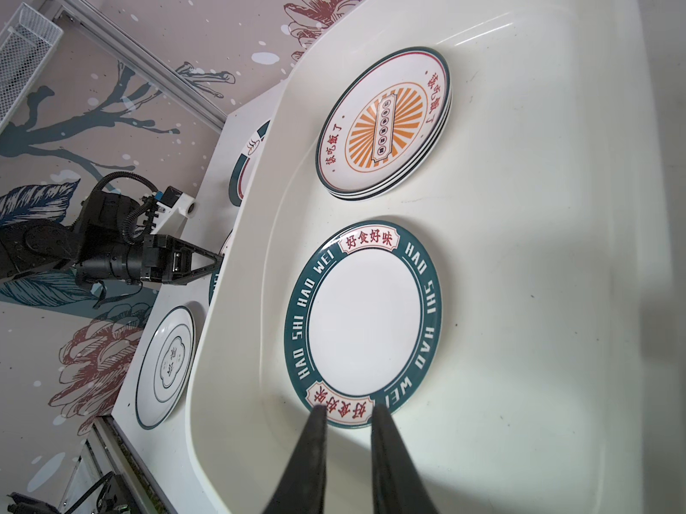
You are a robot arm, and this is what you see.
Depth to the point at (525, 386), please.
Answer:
18.8 cm
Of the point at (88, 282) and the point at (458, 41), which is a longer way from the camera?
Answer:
The point at (88, 282)
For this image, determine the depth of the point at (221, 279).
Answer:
30.6 cm
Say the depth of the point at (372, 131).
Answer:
34.4 cm
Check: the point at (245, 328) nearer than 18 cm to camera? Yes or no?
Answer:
No
